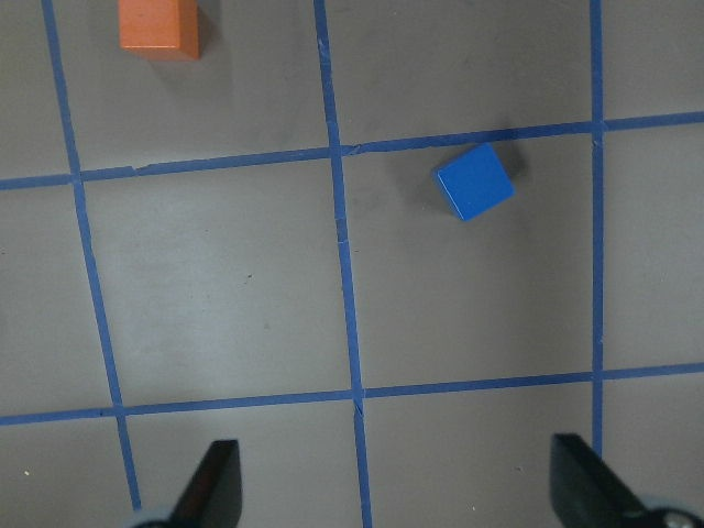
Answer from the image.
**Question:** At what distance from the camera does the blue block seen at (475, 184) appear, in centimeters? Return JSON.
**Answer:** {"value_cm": 42.4}

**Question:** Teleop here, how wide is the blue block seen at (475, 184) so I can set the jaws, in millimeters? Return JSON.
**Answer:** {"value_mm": 51}

